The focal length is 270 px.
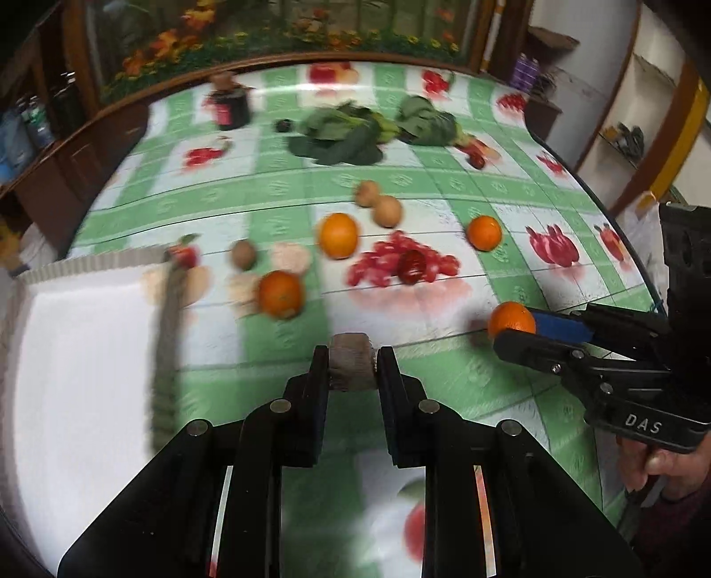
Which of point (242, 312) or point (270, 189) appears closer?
point (242, 312)

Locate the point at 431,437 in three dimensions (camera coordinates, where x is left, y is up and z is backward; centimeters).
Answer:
(-2.3, -4.3, -7.0)

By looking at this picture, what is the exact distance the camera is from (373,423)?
5.80 inches

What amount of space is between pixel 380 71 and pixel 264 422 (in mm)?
530

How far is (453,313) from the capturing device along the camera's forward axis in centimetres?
19.1

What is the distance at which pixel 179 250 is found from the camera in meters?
0.202

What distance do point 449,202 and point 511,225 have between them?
75mm

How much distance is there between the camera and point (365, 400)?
0.155m

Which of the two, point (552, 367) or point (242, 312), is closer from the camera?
point (552, 367)

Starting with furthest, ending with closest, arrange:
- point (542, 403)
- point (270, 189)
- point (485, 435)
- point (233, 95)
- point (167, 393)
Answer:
point (233, 95) → point (270, 189) → point (542, 403) → point (167, 393) → point (485, 435)

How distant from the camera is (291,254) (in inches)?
7.37

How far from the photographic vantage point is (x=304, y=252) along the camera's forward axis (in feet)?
0.622

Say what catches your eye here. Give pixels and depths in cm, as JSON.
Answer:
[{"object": "small brownish fruit", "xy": [351, 361], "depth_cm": 11.1}]

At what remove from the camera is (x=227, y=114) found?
0.301 m

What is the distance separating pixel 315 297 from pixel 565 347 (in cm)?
15.9

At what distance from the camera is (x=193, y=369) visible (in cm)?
15.3

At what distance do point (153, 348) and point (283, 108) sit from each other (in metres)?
0.418

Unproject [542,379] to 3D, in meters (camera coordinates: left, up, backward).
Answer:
(-0.146, -0.068, -0.166)
